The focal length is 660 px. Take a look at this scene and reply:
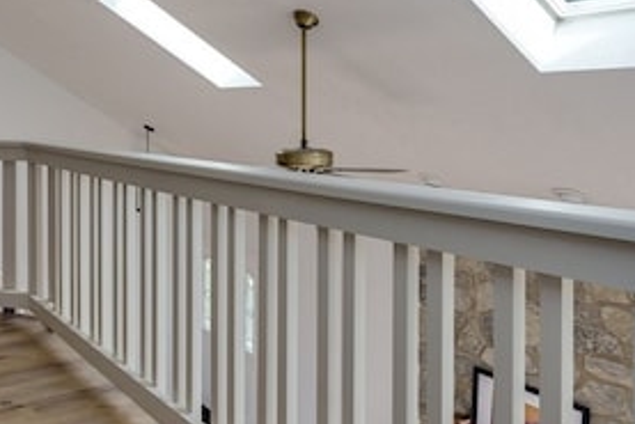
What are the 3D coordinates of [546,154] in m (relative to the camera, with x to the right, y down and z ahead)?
(1.08, -0.31, 3.64)

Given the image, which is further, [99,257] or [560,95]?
[560,95]

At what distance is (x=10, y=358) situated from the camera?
263cm

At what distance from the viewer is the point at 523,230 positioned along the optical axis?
119 cm

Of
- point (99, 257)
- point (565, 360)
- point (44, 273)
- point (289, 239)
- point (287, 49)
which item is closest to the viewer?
point (565, 360)

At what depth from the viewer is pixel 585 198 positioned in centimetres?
379

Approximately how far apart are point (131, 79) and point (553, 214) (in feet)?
14.5

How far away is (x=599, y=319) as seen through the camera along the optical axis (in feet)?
15.4

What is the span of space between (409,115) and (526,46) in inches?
35.3

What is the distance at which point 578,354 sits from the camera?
16.3 ft

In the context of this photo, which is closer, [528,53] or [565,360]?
[565,360]

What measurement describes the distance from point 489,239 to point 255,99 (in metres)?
3.35

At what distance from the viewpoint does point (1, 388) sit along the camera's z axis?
7.77 feet

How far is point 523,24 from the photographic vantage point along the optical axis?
119 inches

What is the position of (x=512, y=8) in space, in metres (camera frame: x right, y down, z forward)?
(0.80, -0.88, 2.98)

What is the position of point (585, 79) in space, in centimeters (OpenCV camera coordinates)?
(106, -57, 301)

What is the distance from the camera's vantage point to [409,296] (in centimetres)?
142

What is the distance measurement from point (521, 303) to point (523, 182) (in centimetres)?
281

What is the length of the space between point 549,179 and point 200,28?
6.66ft

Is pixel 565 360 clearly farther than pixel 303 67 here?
No

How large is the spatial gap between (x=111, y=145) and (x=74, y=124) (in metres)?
0.42

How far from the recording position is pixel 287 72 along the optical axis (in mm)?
3901

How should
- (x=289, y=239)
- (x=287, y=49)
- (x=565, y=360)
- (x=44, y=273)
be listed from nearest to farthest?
(x=565, y=360)
(x=289, y=239)
(x=44, y=273)
(x=287, y=49)
